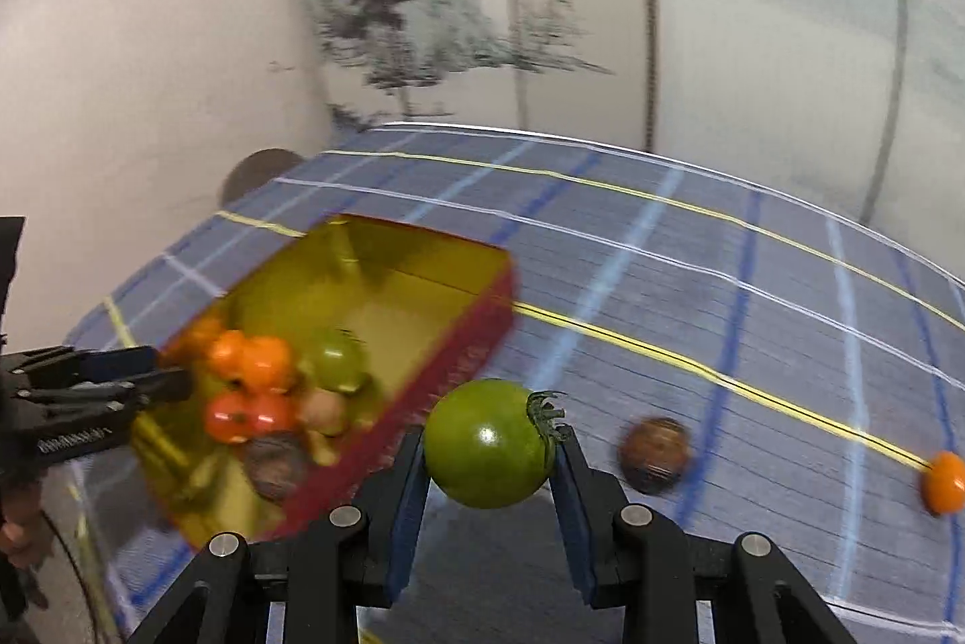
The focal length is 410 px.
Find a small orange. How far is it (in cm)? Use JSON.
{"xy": [227, 349], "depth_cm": 24.1}
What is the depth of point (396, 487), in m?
0.087
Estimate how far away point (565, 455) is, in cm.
9.8
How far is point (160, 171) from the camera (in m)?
1.127
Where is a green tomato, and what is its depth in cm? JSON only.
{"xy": [488, 434], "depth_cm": 9.7}
